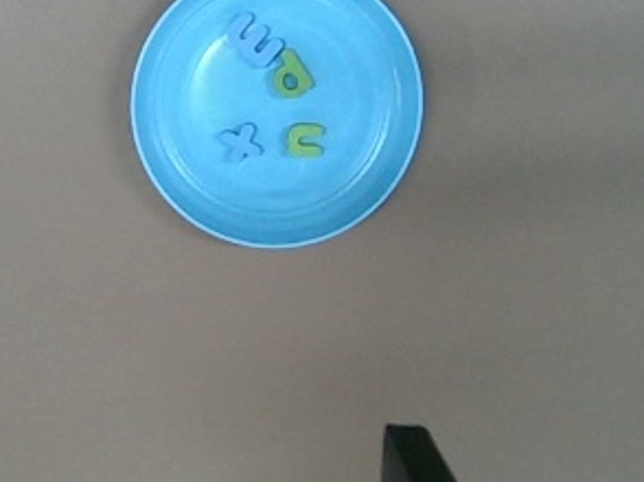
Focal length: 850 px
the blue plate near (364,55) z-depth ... 59.6 cm
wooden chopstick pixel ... wooden chopstick not visible
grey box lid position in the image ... grey box lid not visible
